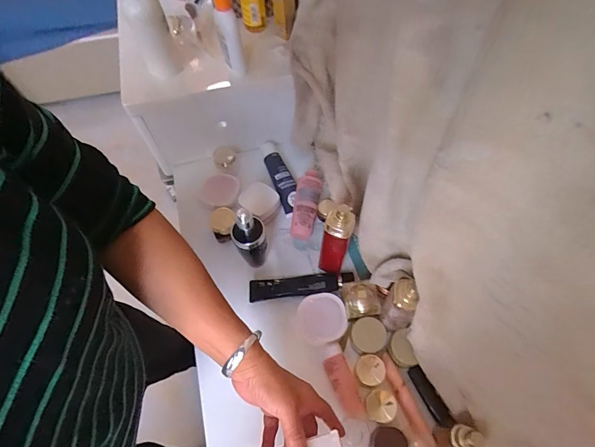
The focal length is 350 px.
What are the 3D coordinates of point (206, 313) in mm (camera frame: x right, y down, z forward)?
(-93, 92, 359)

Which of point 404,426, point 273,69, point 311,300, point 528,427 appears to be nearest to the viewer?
point 528,427

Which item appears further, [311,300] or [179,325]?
[311,300]

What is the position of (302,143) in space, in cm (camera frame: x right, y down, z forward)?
(1.0, -14.9, 65.5)

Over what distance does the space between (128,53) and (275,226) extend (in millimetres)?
360

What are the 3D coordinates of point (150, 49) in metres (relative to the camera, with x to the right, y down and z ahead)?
(-0.223, -0.265, 0.554)

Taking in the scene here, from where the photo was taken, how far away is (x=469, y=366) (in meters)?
0.37

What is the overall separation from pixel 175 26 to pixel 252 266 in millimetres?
437

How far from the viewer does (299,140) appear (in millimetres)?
653

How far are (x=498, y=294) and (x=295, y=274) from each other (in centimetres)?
30.9

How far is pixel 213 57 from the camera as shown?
0.62 metres

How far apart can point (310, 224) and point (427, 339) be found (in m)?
0.24

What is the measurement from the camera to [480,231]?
0.904 ft

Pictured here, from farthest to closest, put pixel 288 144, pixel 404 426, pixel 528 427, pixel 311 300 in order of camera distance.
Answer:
pixel 288 144
pixel 311 300
pixel 404 426
pixel 528 427

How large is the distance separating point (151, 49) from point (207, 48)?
0.10 m

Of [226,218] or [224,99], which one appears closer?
[226,218]

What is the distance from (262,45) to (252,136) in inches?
6.55

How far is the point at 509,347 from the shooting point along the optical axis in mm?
291

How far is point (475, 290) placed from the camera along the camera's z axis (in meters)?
0.32

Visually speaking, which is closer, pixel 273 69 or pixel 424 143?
pixel 424 143

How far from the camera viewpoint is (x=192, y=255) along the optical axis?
1.191 ft

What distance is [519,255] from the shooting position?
0.834ft

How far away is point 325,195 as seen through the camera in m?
0.60
